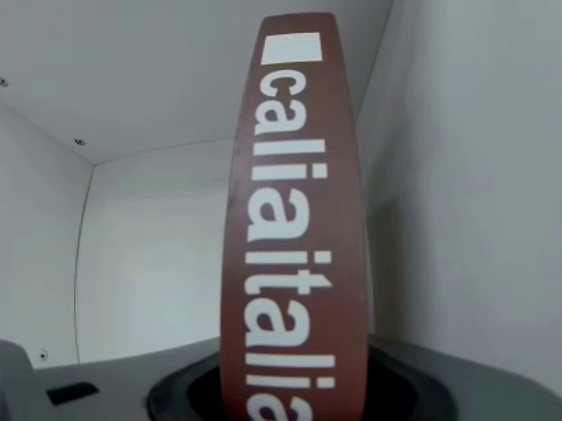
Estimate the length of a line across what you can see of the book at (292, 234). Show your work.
Actual span ≈ 4.4 cm
Edges: (225, 233), (365, 236)
Span in pixels = √((365 - 225)² + (236 - 233)²) = 140 px
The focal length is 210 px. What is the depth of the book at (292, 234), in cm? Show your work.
Distance = focal length × actual span / span in pixels = 210 × 4.4 / 140 = 6.6 cm
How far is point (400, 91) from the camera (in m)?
0.11
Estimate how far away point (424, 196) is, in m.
0.10
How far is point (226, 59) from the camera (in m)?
0.14
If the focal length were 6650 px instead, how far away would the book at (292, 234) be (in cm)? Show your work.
Distance = focal length × actual span / span in pixels = 6650 × 4.4 / 140 = 209.0 cm
